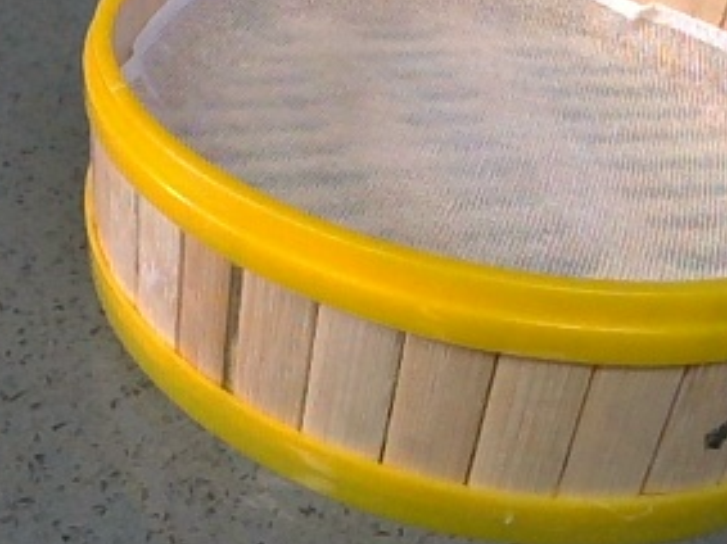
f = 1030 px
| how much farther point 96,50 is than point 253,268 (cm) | 4.2 |
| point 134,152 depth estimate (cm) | 21.4 |
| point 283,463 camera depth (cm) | 22.5 |
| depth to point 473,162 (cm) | 29.2 |
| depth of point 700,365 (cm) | 20.3 |
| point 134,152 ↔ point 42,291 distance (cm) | 6.9 |
